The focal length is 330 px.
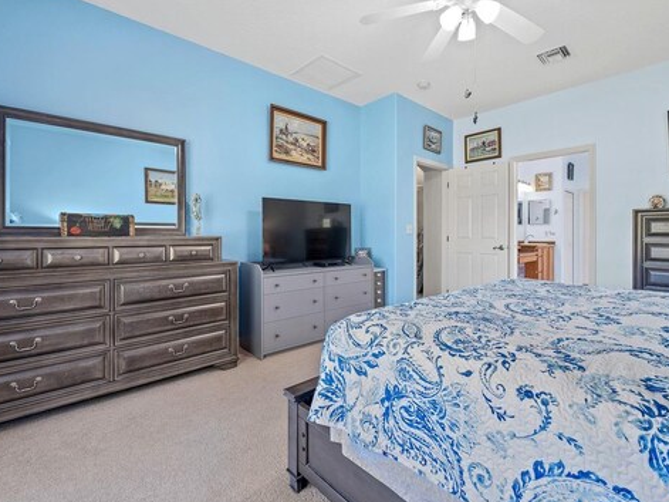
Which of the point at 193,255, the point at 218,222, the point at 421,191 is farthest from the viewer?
the point at 421,191

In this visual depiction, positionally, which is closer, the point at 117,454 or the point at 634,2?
the point at 117,454

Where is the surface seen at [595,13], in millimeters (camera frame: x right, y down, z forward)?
(2053, -1859, 2486)

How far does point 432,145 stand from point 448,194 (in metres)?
0.81

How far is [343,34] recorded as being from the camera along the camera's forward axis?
111 inches

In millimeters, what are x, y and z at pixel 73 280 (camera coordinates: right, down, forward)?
(-1611, 182, 2093)

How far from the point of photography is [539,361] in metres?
0.87

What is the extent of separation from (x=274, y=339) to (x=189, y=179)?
5.42ft

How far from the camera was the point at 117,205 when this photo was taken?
263cm

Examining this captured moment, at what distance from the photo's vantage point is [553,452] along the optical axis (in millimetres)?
731

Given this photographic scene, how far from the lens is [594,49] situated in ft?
9.77

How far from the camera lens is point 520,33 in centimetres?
216

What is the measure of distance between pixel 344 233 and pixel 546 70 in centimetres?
277

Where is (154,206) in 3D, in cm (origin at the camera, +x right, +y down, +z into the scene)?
(-150, -37, 280)

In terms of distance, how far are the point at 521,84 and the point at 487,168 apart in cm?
111

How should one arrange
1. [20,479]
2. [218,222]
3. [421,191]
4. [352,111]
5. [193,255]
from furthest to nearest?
[421,191] → [352,111] → [218,222] → [193,255] → [20,479]

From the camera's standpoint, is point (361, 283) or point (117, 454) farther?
point (361, 283)

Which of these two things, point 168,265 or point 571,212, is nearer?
point 168,265

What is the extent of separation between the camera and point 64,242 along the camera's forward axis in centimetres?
211

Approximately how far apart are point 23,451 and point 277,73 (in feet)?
11.7

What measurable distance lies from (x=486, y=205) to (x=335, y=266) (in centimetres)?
242

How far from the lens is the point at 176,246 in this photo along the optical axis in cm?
256

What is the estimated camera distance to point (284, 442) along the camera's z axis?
1825 millimetres
